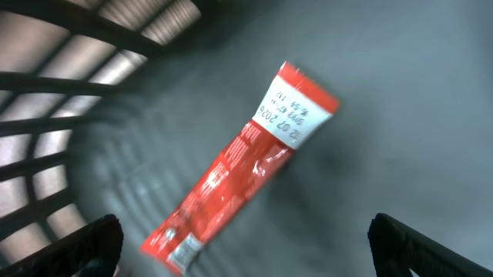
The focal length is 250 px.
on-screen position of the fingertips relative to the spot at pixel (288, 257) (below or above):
Above.
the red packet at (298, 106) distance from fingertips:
6.4 centimetres.
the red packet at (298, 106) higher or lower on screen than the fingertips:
Higher.
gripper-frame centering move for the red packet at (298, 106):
Right: 2.6 centimetres; up: 3.2 centimetres.
